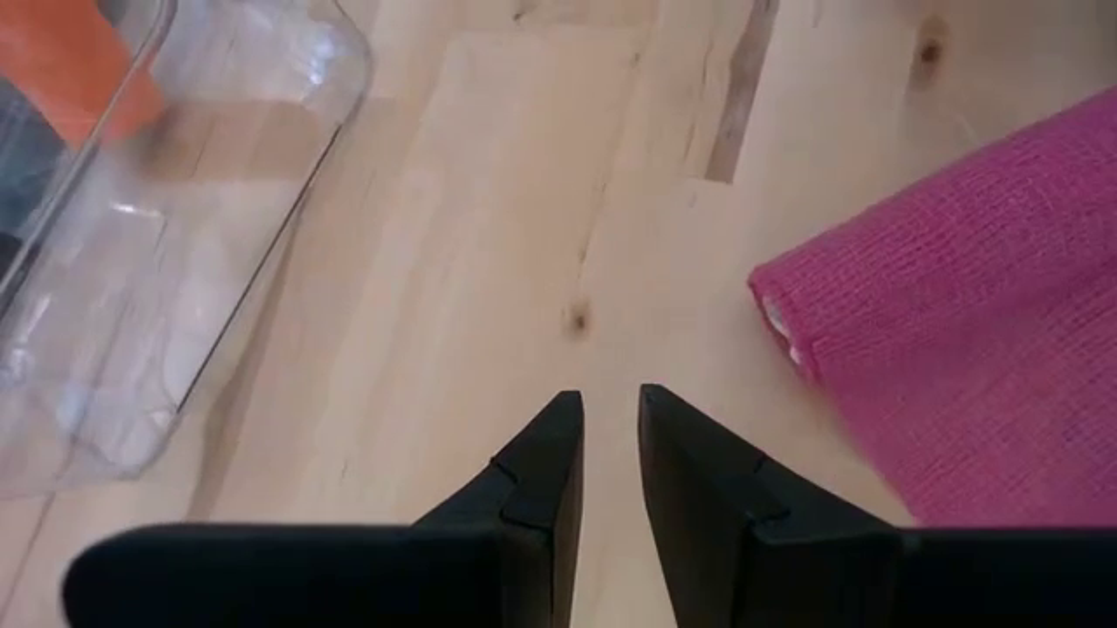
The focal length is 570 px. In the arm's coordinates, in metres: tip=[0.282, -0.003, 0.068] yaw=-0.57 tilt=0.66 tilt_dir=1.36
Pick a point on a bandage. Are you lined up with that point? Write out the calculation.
Bandage: pixel (978, 332)
Going straight down, the gripper lands at: (658, 439)
Offset right in the image ≈ 0.089 m
Offset up in the image ≈ 0.026 m
Image right, in the arm's axes = (cos(yaw), sin(yaw)) = (cos(-0.57), sin(-0.57)) = (0.842, -0.540)
Image up, in the arm's axes = (-sin(yaw), cos(yaw)) = (0.540, 0.842)
Move = offset right × image right + offset up × image up = 0.089 × (0.842, -0.540) + 0.026 × (0.540, 0.842) = (0.089, -0.026) m
Target = tip + move = (0.282, -0.003) + (0.089, -0.026) = (0.371, -0.029) m
Length of the move = √(0.089² + (-0.026)²) = 0.093 m
Lined up (within 0.02 m)? 0.093 ≥ 0.02, so no
